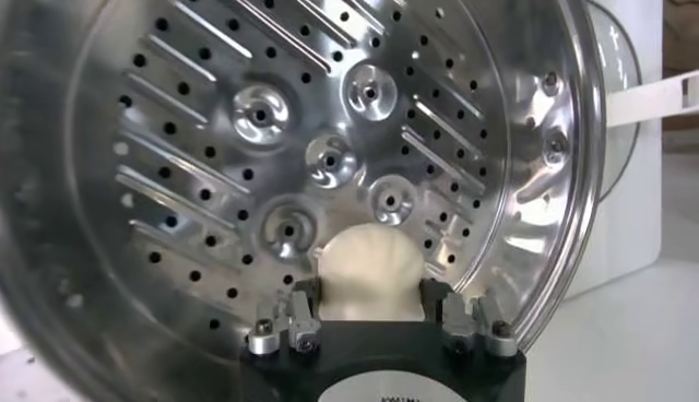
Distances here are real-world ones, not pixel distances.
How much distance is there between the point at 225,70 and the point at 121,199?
9.1 centimetres

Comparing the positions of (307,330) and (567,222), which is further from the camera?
(567,222)

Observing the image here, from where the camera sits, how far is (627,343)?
409 millimetres

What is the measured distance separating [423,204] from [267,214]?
11.0cm

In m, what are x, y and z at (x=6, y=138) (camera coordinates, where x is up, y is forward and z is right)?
(0.025, 0.140, -0.137)

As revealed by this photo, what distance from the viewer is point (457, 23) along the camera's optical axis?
9.72 inches

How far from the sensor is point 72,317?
0.152m

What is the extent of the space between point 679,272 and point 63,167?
705mm

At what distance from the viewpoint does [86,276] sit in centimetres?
17.1

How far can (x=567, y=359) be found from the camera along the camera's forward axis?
41.1cm

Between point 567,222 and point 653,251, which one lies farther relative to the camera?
point 653,251

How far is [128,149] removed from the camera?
0.633 ft

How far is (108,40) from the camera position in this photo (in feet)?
0.586

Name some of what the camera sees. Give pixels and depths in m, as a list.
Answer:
- perforated basket (318, 142): 0.228 m
- bun (370, 273): 0.231 m

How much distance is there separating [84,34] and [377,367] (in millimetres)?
202

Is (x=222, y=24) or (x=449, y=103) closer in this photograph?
(x=222, y=24)

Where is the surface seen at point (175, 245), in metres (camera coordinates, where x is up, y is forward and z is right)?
(-0.025, 0.209, -0.105)

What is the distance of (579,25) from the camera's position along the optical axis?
0.198 m
